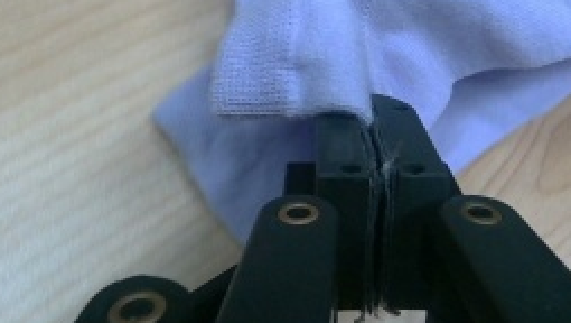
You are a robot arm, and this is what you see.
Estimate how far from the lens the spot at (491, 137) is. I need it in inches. 5.7 in
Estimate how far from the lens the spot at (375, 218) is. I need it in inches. 3.0 in
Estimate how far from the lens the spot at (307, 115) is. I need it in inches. 3.8 in
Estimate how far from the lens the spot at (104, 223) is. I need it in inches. 4.8 in
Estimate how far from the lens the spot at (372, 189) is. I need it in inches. 3.0 in
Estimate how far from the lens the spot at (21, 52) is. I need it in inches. 5.5 in
